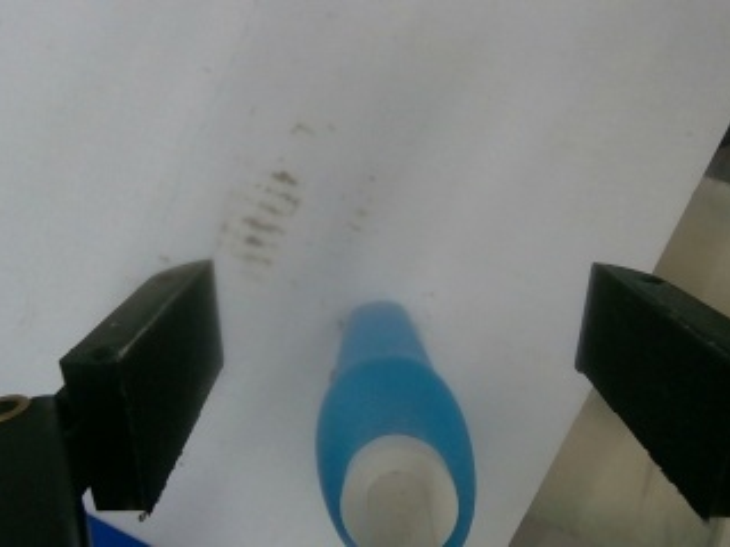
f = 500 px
As for the blue bottle @ 393,438 and the spot at pixel 610,258, the farther away is the spot at pixel 610,258.
The spot at pixel 530,286 sits thirty-two centimetres from the camera.
The z-distance from the camera to the spot at pixel 302,431 is thirty-three centimetres.
Between the blue bottle @ 393,438 and the spot at pixel 610,258, the distance is twenty-four centimetres.
Given the spot at pixel 315,133 and the spot at pixel 338,395, the farther one from the lens is the spot at pixel 315,133.
The estimated depth of the spot at pixel 368,153 from the camera is thirty-two centimetres.
